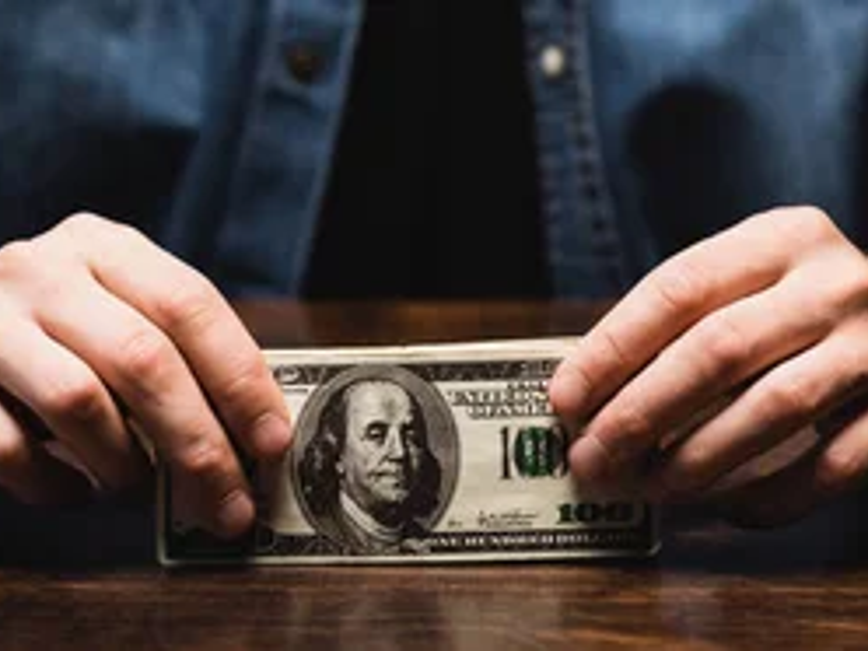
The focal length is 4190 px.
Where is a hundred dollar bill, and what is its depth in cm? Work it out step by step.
Pixel: (421, 467)
Edges: (166, 477), (635, 488)
Apparent size = sqrt((635 - 166)^2 + (488 - 477)^2) = 469 px
Physical size: about 14.7 cm
Depth = focal length * physical size / apparent size = 4190 * 14.7 / 469 = 131.3 cm
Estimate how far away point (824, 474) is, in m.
1.33
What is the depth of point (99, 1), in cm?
178.4
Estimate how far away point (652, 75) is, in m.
1.79
